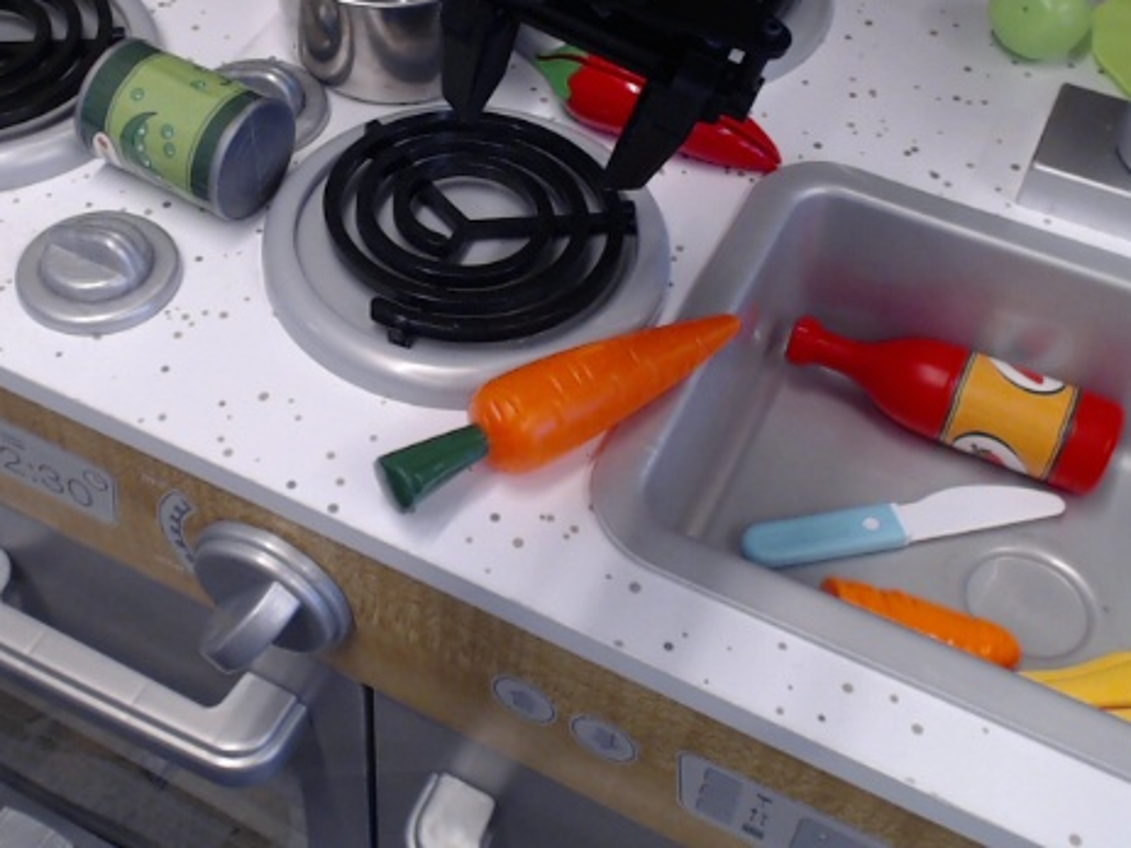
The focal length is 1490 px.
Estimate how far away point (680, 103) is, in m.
0.396
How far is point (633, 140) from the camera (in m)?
0.414
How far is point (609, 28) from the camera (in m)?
0.403
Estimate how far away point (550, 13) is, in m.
0.407
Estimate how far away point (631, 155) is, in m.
0.419
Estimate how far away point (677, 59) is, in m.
0.401
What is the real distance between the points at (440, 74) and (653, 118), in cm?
6.5
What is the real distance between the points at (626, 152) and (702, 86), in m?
0.035
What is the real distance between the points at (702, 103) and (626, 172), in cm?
3.5
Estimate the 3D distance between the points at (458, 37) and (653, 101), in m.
0.058
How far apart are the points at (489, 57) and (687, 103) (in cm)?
7.3
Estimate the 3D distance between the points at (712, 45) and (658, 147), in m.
0.033
